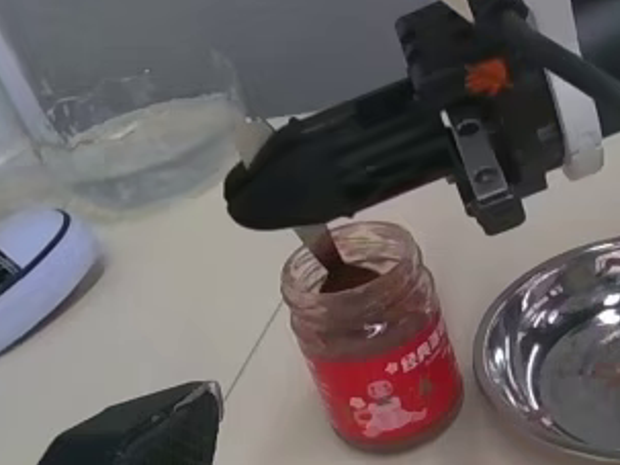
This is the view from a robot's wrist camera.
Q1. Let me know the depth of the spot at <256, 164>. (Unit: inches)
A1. 10.2 in.

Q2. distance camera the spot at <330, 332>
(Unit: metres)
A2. 0.293 m.

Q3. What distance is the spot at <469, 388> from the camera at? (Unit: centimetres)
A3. 33.6 cm.

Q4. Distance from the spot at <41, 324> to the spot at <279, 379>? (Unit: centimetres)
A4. 18.8 cm.

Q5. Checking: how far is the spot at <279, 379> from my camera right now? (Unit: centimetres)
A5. 38.3 cm.

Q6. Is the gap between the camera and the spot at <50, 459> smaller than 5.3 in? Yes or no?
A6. Yes.

